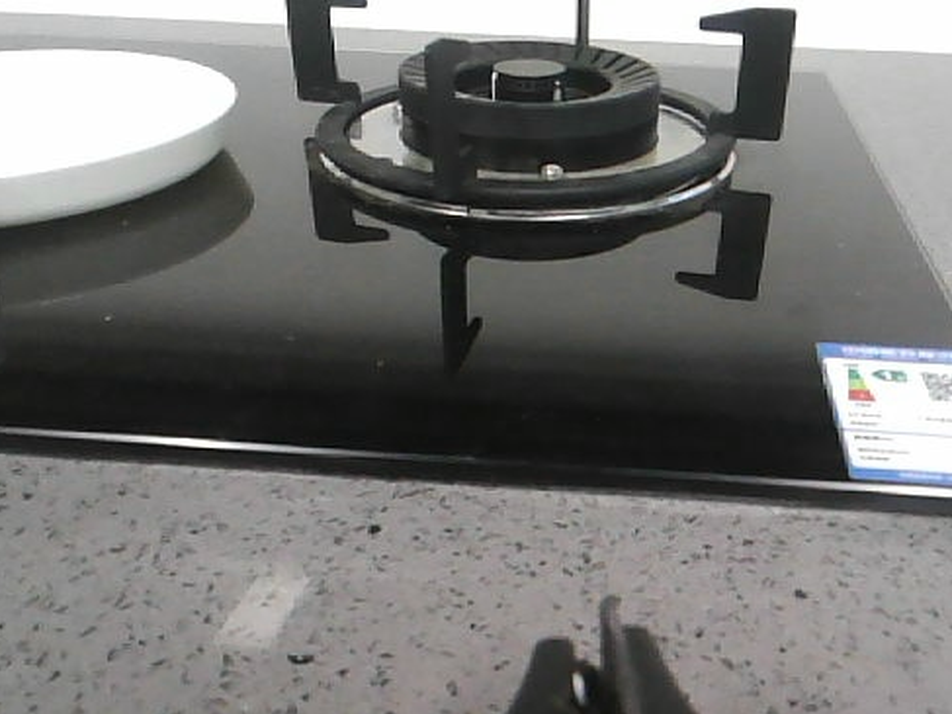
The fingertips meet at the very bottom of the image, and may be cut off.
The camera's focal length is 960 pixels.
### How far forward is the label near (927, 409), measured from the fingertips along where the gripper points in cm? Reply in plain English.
Close to 13.7 cm.

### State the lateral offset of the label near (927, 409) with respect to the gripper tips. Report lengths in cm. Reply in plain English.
8.5 cm right.

